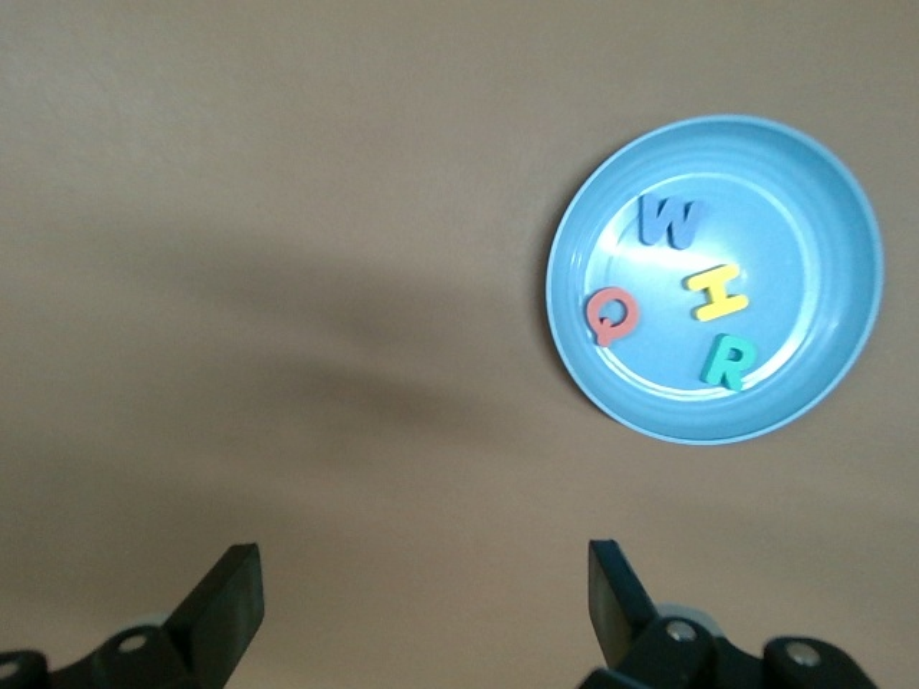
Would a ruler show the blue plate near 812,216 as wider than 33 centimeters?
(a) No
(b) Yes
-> a
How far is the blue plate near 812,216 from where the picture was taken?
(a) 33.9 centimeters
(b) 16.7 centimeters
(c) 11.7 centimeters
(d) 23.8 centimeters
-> a
